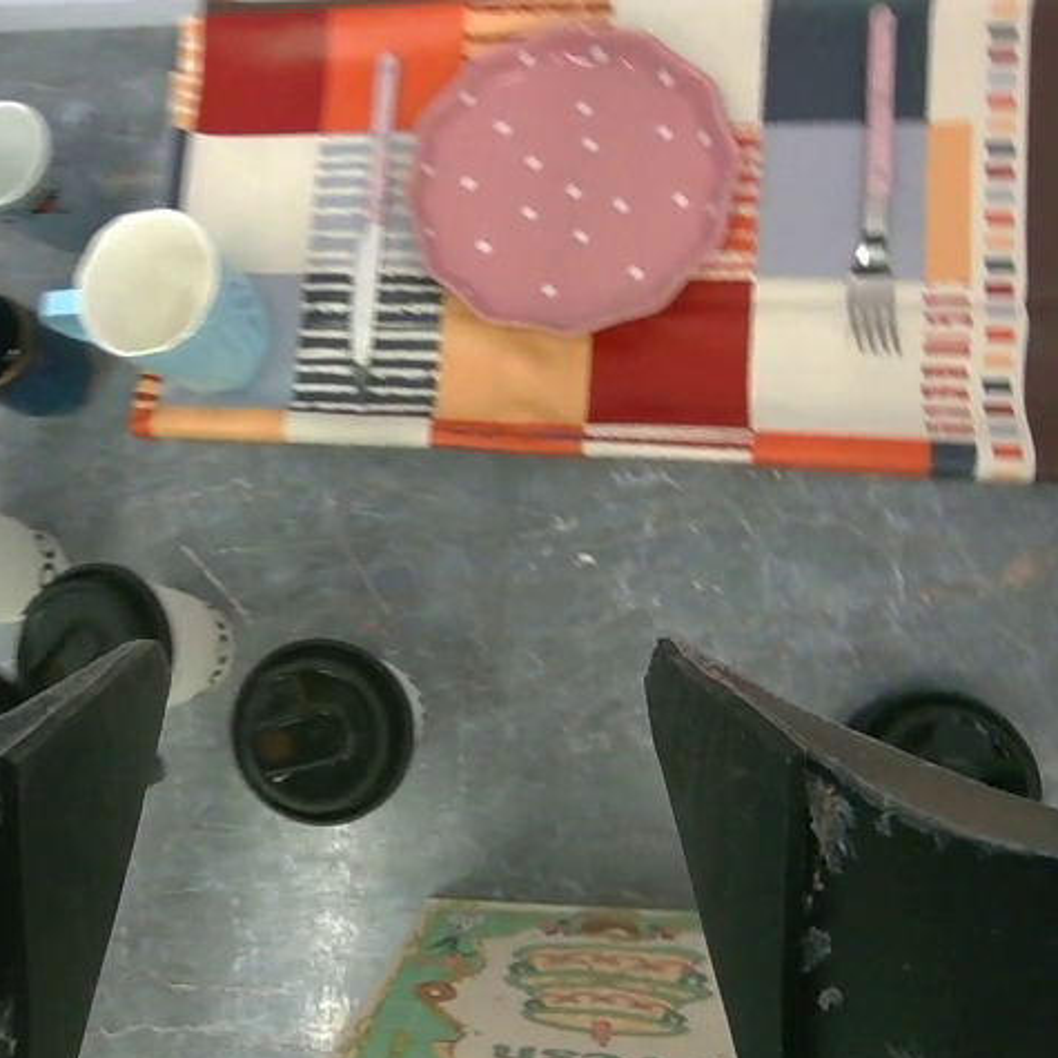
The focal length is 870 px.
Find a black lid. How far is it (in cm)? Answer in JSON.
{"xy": [324, 729], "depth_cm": 40.9}
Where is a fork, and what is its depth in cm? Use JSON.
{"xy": [874, 283], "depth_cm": 49.5}
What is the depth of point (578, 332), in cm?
51.0
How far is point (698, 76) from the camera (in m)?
0.510
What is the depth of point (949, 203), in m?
0.493
